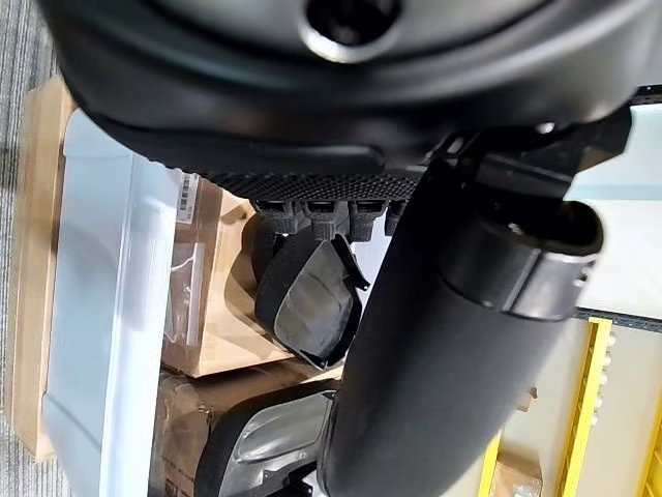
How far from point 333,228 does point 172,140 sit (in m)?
0.104

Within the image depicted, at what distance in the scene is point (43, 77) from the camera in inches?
18.00

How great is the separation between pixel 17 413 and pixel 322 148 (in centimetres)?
64.2

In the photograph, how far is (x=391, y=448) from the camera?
67 millimetres

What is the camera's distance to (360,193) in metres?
0.101

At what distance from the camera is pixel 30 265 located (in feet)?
1.390

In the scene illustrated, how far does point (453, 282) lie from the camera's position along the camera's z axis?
0.169ft

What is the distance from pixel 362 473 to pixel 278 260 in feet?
0.851

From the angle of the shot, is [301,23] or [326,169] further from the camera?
[326,169]

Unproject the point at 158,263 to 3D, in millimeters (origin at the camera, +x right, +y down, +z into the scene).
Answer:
(-122, 2, 204)

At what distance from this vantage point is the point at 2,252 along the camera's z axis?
0.451 m

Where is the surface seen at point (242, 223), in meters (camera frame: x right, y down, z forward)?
(-0.117, -0.041, 0.353)

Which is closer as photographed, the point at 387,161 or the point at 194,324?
the point at 387,161

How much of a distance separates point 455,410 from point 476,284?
2.7cm

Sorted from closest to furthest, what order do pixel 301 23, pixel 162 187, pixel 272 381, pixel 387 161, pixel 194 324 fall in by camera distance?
pixel 301 23 → pixel 387 161 → pixel 162 187 → pixel 194 324 → pixel 272 381

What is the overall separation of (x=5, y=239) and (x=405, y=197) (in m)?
0.625

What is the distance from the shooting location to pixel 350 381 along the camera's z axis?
7.1 centimetres

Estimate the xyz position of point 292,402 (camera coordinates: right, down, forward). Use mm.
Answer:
(-64, 168, 370)

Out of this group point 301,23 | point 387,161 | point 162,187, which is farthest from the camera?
point 162,187

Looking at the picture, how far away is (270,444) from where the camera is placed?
14.63 inches

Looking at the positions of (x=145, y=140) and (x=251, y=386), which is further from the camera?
(x=251, y=386)

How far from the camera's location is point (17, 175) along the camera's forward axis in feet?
1.495

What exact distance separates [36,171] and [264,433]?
1.530 feet
